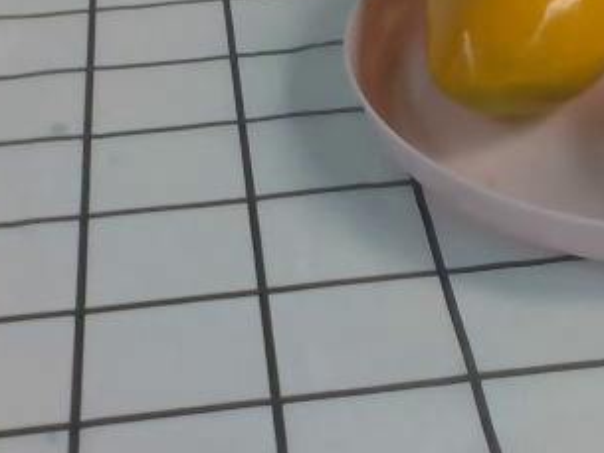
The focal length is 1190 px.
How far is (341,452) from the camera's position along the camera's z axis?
0.275 m

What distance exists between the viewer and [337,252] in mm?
329

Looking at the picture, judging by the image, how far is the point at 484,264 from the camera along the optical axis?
12.63 inches

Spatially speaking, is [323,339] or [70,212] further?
[70,212]

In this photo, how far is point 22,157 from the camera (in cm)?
37.3

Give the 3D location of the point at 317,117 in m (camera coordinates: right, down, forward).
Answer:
(0.005, -0.034, 0.379)

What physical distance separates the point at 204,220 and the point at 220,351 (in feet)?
0.174

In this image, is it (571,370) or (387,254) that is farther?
(387,254)

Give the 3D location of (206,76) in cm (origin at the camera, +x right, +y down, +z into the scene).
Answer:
(-3.2, -5.0, 40.2)

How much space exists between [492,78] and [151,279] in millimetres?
109

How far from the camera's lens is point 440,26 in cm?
33.9

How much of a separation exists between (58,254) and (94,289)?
1.9cm

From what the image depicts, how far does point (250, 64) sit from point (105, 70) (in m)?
0.049

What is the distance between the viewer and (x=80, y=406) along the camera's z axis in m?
0.291

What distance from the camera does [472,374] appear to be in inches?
11.44

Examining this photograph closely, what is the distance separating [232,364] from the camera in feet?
0.979

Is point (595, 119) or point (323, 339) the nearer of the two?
point (323, 339)
